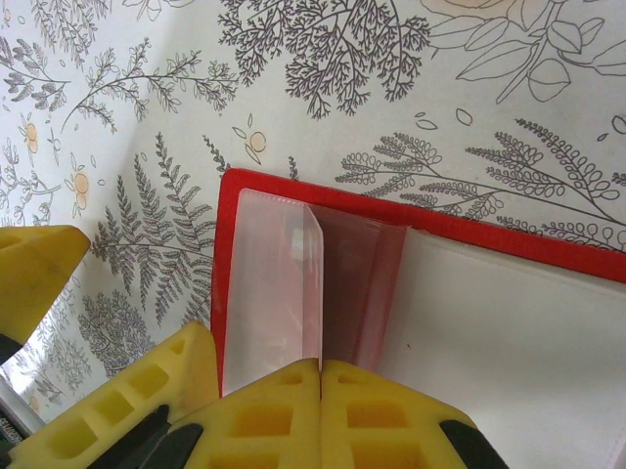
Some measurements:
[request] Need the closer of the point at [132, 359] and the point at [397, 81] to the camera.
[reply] The point at [397, 81].
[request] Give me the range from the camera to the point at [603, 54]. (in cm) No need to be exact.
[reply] Approximately 9cm.
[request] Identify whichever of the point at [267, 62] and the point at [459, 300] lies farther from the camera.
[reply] The point at [267, 62].
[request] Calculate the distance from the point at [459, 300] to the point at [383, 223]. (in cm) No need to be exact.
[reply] Approximately 3cm.
